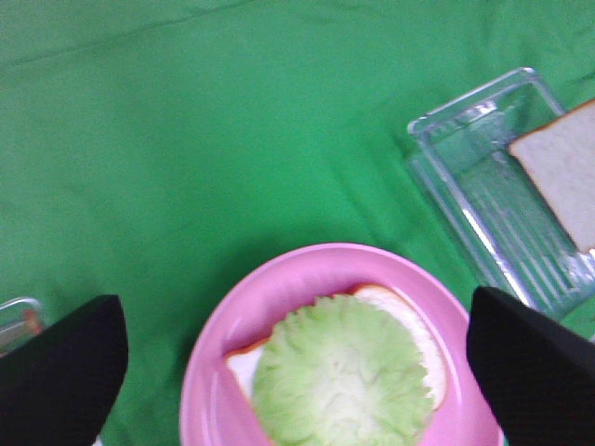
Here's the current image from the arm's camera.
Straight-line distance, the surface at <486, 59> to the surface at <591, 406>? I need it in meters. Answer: approximately 0.42 m
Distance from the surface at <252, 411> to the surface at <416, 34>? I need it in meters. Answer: approximately 0.35 m
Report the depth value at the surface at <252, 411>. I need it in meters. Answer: approximately 0.28 m
